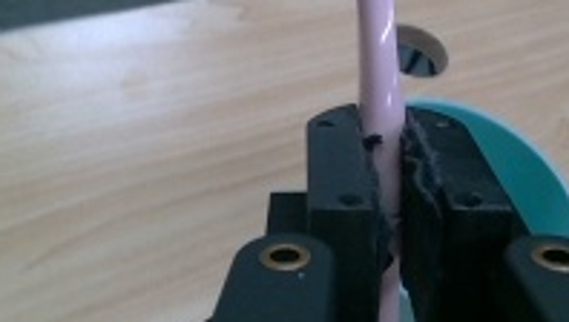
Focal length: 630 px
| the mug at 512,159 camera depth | 23.3cm |
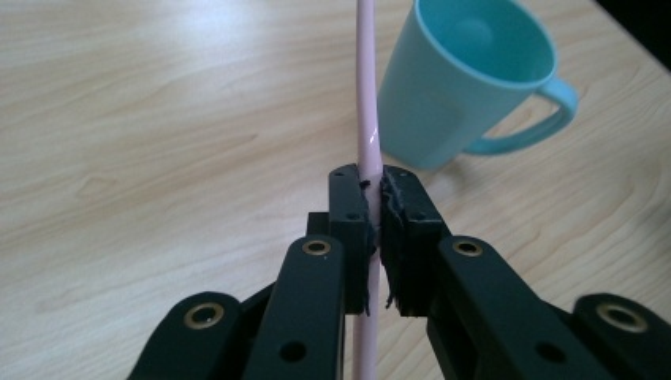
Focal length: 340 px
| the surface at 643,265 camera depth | 27.5cm |
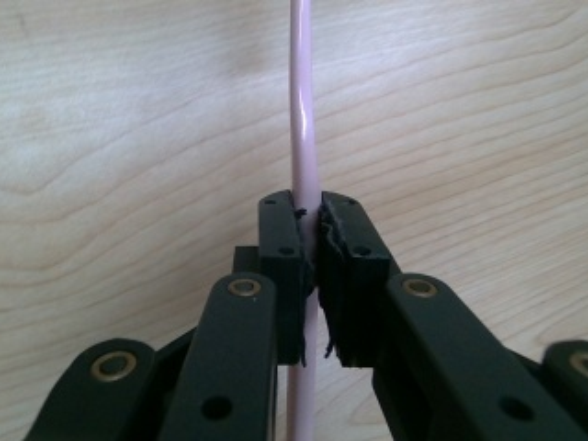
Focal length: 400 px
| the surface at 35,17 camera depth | 11.7cm |
